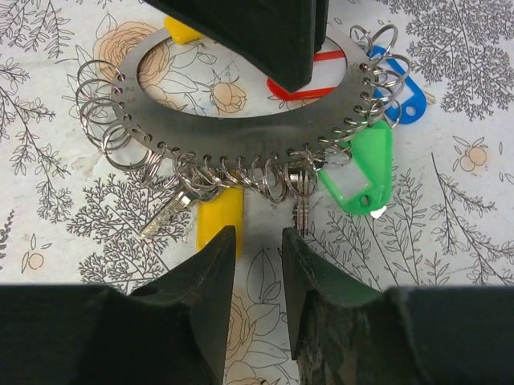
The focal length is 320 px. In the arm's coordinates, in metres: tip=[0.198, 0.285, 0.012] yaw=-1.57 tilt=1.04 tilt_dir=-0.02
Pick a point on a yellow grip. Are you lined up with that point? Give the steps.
Yellow grip: at (223, 212)
Where the gripper would land if it went straight down: (258, 235)
Error right in the image ~ -0.017 m
Error up in the image ~ 0.011 m
Image right, in the arm's axes = (cos(yaw), sin(yaw)) = (cos(-1.57), sin(-1.57)) = (0.001, -1.000)
Image up, in the arm's axes = (-sin(yaw), cos(yaw)) = (1.000, 0.001)
Move = error right * image right + error up * image up = -0.017 * (0.001, -1.000) + 0.011 * (1.000, 0.001) = (0.011, 0.017) m
Goal = tip + move = (0.198, 0.285) + (0.011, 0.017) = (0.209, 0.302) m
Distance to move = sqrt(0.011**2 + 0.017**2) = 0.02025 m
Lined up (within 0.02 m)? 0.02025 >= 0.02, so no
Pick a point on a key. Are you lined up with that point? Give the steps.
Key: at (185, 198)
Where the gripper would land if it went straight down: (258, 235)
Error right in the image ~ -0.037 m
Error up in the image ~ 0.018 m
Image right, in the arm's axes = (cos(yaw), sin(yaw)) = (cos(-1.57), sin(-1.57)) = (0.001, -1.000)
Image up, in the arm's axes = (-sin(yaw), cos(yaw)) = (1.000, 0.001)
Move = error right * image right + error up * image up = -0.037 * (0.001, -1.000) + 0.018 * (1.000, 0.001) = (0.018, 0.037) m
Goal = tip + move = (0.198, 0.285) + (0.018, 0.037) = (0.216, 0.322) m
Distance to move = sqrt(0.018**2 + 0.037**2) = 0.041 m
Lined up (within 0.02 m)? 0.041 >= 0.02, so no
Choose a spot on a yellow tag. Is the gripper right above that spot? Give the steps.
Yellow tag: at (181, 32)
Where the gripper would land if it went straight down: (258, 235)
Error right in the image ~ -0.040 m
Error up in the image ~ 0.103 m
Image right, in the arm's axes = (cos(yaw), sin(yaw)) = (cos(-1.57), sin(-1.57)) = (0.001, -1.000)
Image up, in the arm's axes = (-sin(yaw), cos(yaw)) = (1.000, 0.001)
Move = error right * image right + error up * image up = -0.040 * (0.001, -1.000) + 0.103 * (1.000, 0.001) = (0.103, 0.040) m
Goal = tip + move = (0.198, 0.285) + (0.103, 0.040) = (0.301, 0.325) m
Distance to move = sqrt(0.103**2 + 0.040**2) = 0.110 m
Lined up (within 0.02 m)? 0.110 >= 0.02, so no
